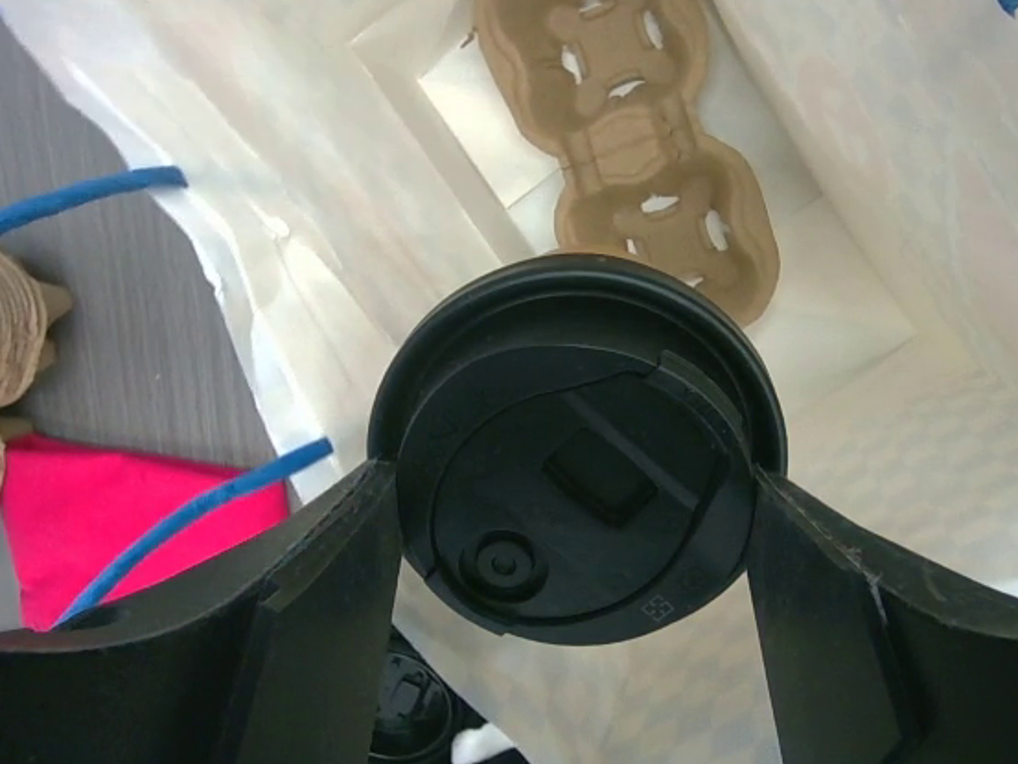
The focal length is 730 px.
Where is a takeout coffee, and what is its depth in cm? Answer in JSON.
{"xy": [606, 359], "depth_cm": 12.9}
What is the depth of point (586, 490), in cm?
14.2
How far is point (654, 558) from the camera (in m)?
0.147
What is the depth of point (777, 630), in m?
0.122
